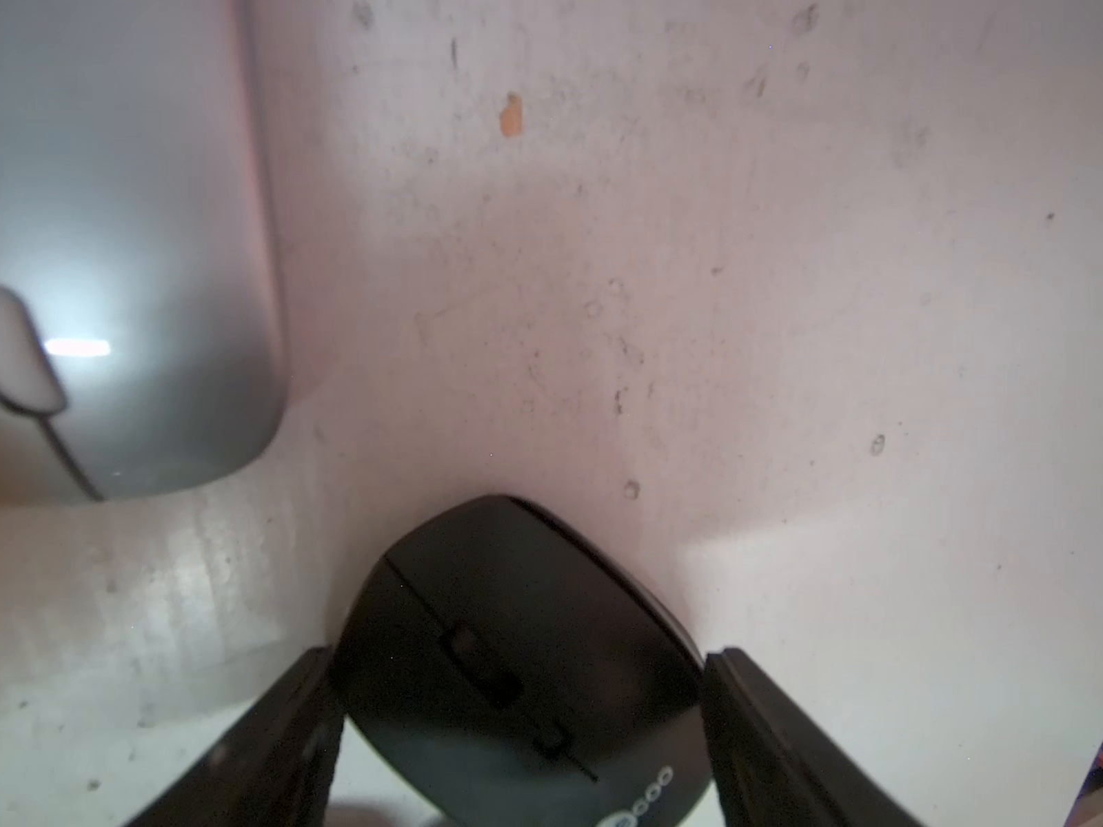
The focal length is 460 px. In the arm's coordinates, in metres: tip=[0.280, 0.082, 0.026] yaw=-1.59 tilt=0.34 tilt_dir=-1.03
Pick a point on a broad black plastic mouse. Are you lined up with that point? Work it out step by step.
Broad black plastic mouse: at (580, 721)
Where the gripper would land: (537, 677)
Offset right in the picture ≈ 0.007 m
Offset up in the picture ≈ -0.006 m
Picture right, in the arm's axes = (cos(yaw), sin(yaw)) = (cos(-1.59), sin(-1.59)) = (-0.019, -1.000)
Picture up, in the arm's axes = (-sin(yaw), cos(yaw)) = (1.000, -0.019)
Move = offset right * picture right + offset up * picture up = 0.007 * (-0.019, -1.000) + (-0.006) * (1.000, -0.019) = (-0.006, -0.007) m
Target = tip + move = (0.280, 0.082) + (-0.006, -0.007) = (0.274, 0.075) m
Distance to move = sqrt((-0.006)^2 + (-0.007)^2) = 0.009 m
Lined up (within 0.02 m)? 0.009 < 0.02, so yes
